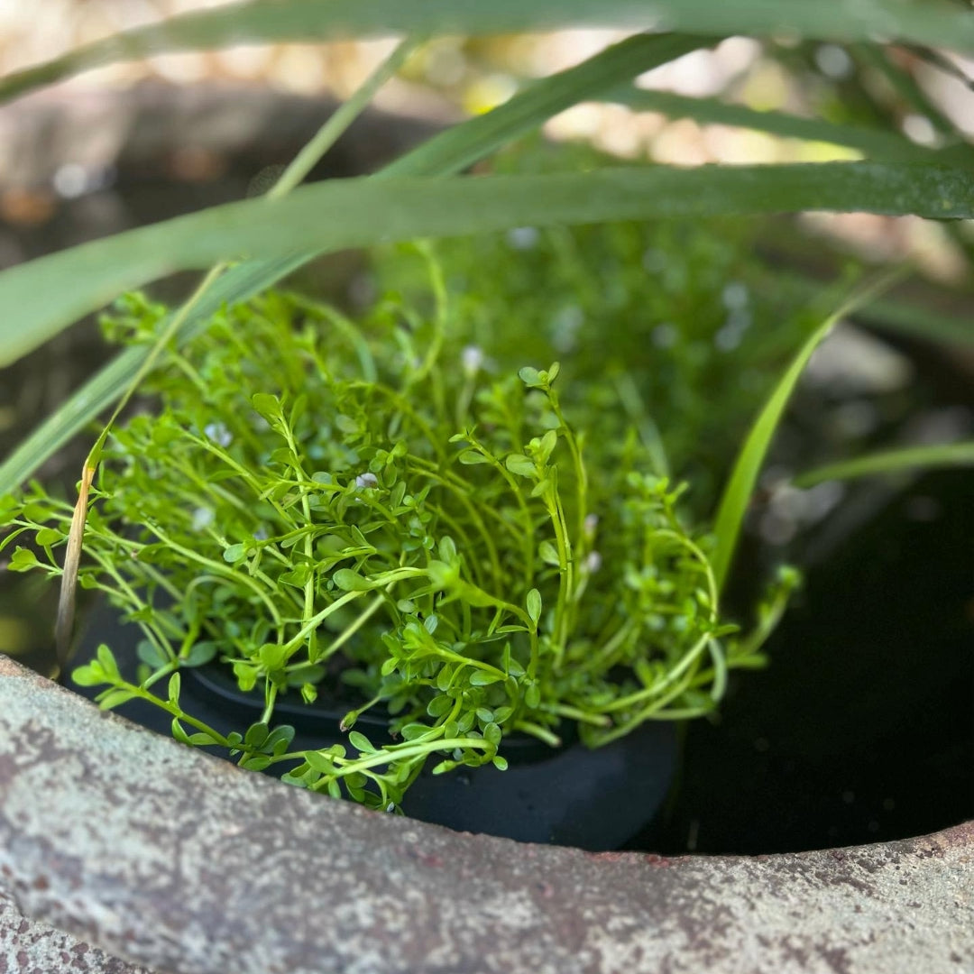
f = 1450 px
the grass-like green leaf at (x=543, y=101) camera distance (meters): 0.41
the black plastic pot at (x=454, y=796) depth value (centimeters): 42
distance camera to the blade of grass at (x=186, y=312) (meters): 0.38
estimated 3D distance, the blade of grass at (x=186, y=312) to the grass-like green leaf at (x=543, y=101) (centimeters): 12
